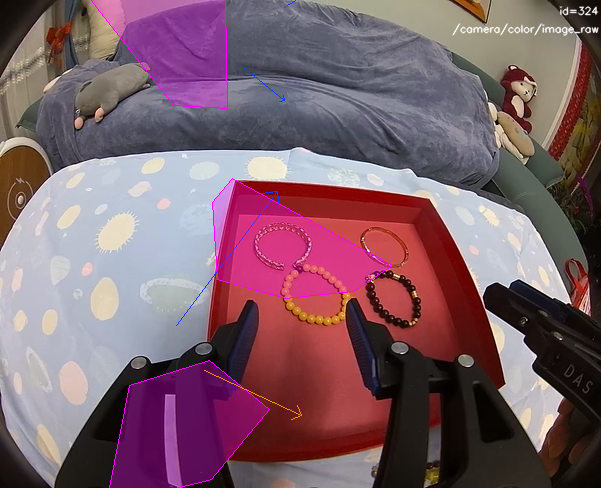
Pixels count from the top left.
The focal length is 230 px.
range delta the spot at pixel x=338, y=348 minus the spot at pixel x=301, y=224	-8 cm
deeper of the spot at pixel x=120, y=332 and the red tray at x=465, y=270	the red tray at x=465, y=270
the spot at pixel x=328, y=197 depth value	25 cm
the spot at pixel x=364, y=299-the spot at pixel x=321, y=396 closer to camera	the spot at pixel x=321, y=396
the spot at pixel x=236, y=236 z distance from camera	24 cm
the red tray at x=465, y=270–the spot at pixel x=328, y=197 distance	17 cm
